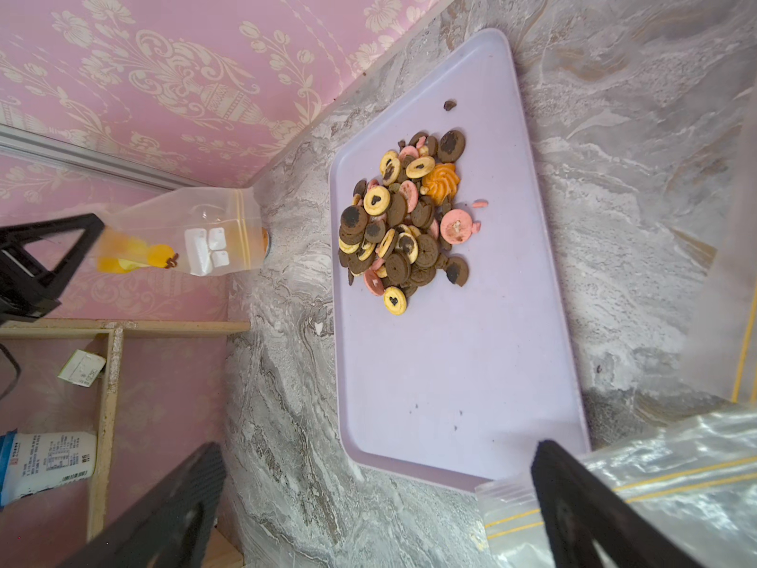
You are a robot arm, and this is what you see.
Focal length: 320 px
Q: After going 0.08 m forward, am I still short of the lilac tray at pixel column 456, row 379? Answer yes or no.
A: Yes.
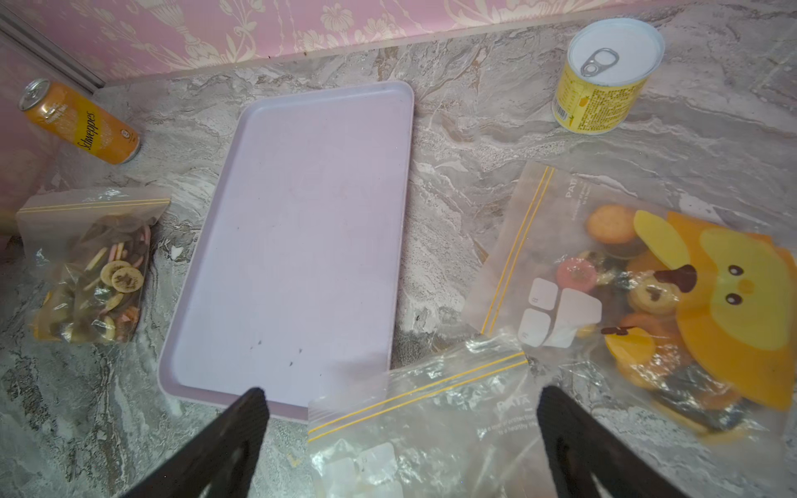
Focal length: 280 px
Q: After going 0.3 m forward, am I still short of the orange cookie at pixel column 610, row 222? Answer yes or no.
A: No.
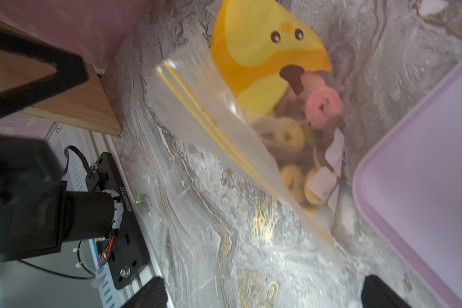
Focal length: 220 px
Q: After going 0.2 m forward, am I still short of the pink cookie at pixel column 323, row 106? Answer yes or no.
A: No.
